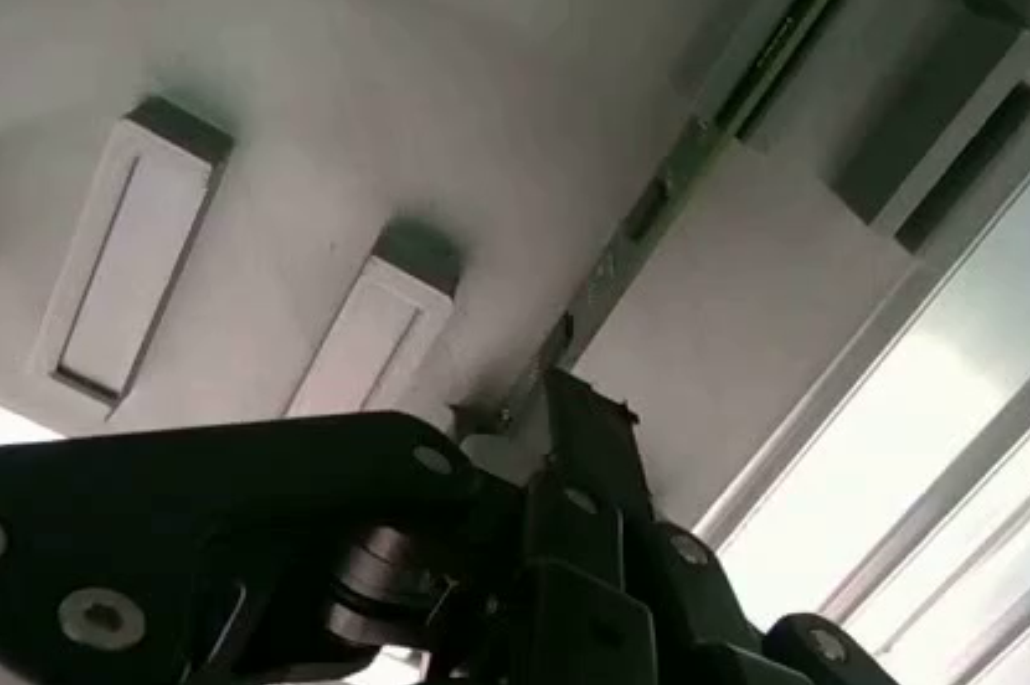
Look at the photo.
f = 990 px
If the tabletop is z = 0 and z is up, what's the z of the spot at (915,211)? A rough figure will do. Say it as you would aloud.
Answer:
Twenty millimetres
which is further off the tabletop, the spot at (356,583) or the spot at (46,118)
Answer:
The spot at (356,583)
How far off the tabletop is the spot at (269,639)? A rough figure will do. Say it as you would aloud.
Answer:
One hundred two millimetres
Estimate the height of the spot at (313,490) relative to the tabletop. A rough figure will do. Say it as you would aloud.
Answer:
Ninety-six millimetres
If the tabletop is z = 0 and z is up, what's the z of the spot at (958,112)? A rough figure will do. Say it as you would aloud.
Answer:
Twenty-three millimetres
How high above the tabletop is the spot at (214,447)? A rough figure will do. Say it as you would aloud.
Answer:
Ninety-five millimetres
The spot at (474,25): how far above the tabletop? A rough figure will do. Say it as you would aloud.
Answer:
Zero millimetres
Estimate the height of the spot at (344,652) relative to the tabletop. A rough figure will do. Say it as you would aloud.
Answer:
Ninety-nine millimetres
